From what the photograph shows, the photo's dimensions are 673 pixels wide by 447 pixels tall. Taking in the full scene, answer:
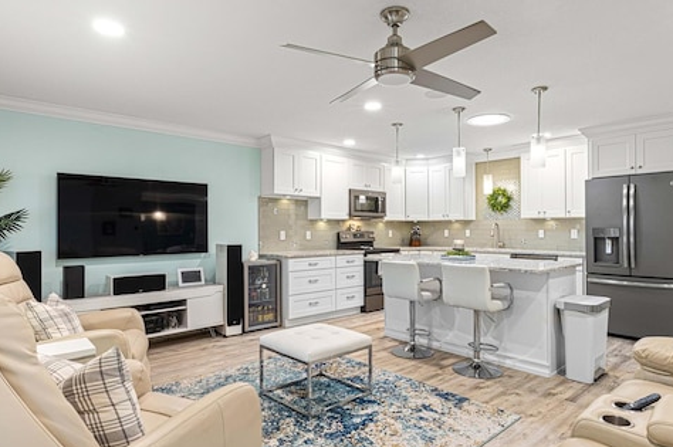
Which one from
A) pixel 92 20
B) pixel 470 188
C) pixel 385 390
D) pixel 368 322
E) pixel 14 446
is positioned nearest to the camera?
pixel 14 446

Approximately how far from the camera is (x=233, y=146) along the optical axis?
5.53m

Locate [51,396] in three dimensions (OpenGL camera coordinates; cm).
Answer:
(-71, -44, -112)

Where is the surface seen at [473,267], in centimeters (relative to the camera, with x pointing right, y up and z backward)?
(109, -35, -332)

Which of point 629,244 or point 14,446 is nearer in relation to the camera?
point 14,446

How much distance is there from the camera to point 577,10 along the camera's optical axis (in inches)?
88.2

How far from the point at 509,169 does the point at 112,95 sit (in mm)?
5275

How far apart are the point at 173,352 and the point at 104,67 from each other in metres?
2.72

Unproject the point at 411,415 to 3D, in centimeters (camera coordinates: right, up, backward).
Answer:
(50, -126, -279)

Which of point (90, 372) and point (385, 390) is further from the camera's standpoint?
point (385, 390)

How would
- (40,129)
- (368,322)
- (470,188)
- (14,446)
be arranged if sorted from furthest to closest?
1. (470,188)
2. (368,322)
3. (40,129)
4. (14,446)

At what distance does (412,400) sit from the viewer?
9.89ft

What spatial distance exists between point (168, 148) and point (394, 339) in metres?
3.34

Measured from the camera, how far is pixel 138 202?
471 centimetres

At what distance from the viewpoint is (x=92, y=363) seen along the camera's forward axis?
138 centimetres

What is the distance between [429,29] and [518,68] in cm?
99

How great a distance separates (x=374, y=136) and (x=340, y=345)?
3268 millimetres

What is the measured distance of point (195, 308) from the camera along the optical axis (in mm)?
4741

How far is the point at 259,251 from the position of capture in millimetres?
5746

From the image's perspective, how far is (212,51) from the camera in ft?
9.51

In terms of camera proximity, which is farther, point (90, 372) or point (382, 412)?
point (382, 412)

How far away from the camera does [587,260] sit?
192 inches

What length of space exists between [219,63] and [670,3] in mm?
2751
